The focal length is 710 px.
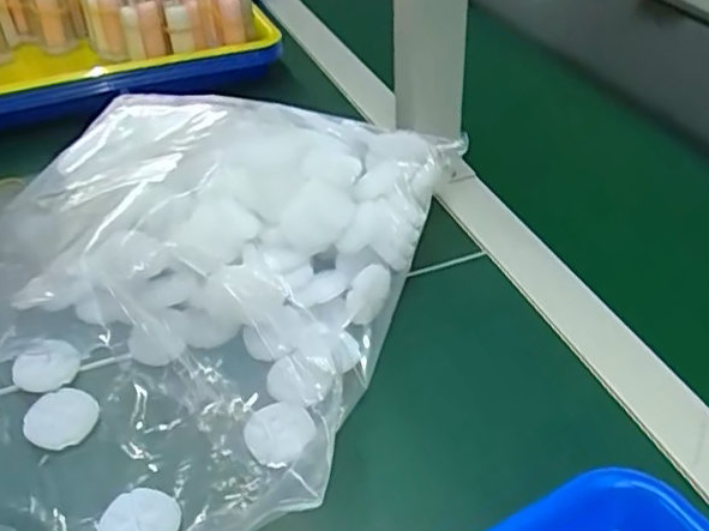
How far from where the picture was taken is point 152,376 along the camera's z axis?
16.13 inches

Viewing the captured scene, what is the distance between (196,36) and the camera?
0.658 metres

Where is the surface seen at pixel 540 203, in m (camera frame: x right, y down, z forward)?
(0.153, -0.051, 0.590)

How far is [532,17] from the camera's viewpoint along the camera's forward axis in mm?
506

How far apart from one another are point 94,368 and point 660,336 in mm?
538

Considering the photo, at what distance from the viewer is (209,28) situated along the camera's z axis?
657mm

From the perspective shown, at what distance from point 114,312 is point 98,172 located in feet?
0.290

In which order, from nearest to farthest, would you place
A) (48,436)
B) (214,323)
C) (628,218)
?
(48,436), (214,323), (628,218)

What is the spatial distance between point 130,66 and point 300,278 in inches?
12.70

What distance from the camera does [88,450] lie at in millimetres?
372

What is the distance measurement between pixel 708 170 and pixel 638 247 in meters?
0.093

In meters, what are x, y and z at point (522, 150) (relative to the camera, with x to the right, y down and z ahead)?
(0.129, -0.088, 0.553)

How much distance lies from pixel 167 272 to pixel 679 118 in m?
0.464

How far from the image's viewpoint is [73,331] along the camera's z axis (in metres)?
0.432

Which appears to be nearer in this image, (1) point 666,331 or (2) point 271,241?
(2) point 271,241

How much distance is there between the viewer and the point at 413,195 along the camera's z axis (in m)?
0.458

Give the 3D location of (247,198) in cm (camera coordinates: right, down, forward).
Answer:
(-6.6, -4.1, 44.6)

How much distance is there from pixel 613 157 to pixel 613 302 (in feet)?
0.470

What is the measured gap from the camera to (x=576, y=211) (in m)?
0.615

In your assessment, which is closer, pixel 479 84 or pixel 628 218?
pixel 479 84

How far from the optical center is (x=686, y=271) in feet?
2.233

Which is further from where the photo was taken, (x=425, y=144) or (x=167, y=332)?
(x=425, y=144)

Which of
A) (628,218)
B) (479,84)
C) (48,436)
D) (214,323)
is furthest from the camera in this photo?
(628,218)
